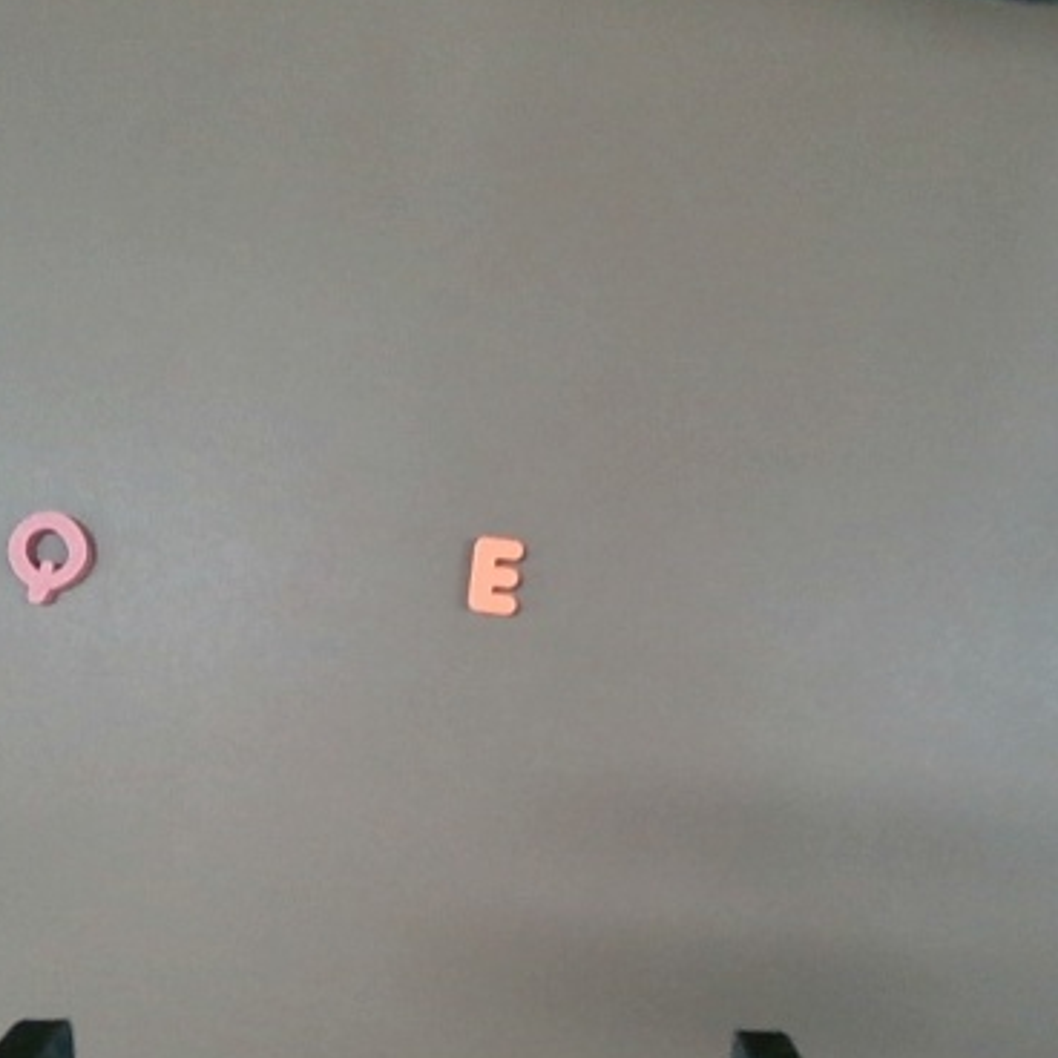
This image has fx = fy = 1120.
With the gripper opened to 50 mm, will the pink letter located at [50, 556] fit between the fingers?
Yes
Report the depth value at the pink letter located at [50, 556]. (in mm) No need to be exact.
Roughly 473 mm
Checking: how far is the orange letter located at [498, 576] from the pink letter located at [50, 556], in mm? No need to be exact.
Roughly 191 mm
